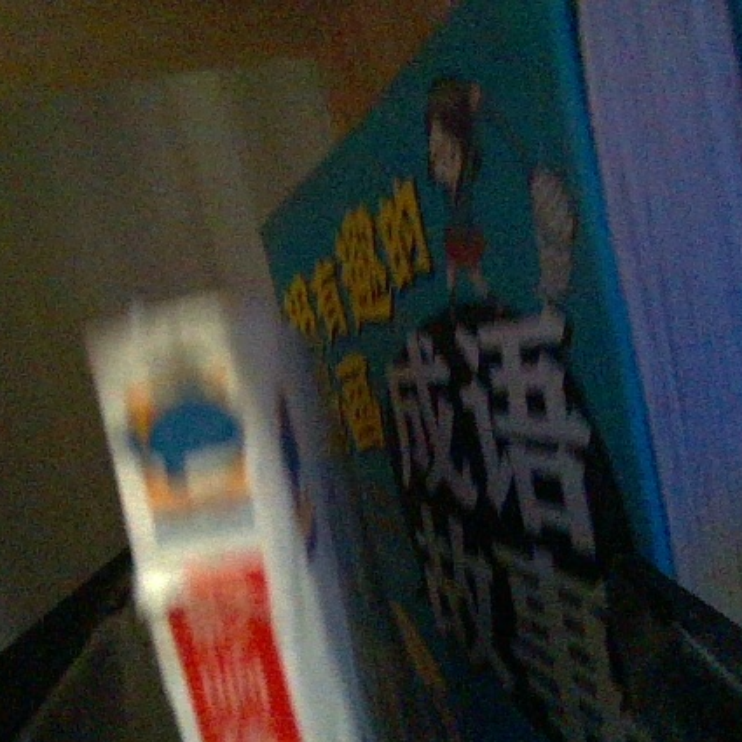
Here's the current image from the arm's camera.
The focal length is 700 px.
Query: What lateral correction lines the TCP up with the teal cover at (x=491, y=474)? Report lengths in millimetres.
Result: 26 millimetres to the right.
Query: How far forward of the tool tip is the teal cover at (x=491, y=474), along the tool axis? Report lengths in millimetres.
Result: Around 37 millimetres.
